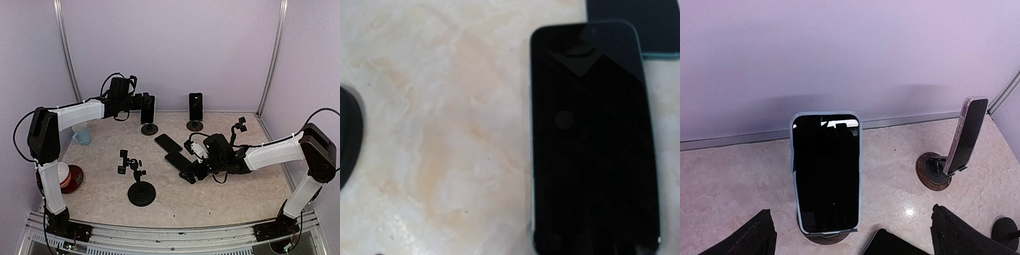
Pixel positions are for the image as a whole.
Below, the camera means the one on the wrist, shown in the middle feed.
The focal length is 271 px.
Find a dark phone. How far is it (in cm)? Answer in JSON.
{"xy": [589, 143], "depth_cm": 14.8}
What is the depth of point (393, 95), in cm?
20.4
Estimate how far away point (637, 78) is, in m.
0.151
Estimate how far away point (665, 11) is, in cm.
17.2
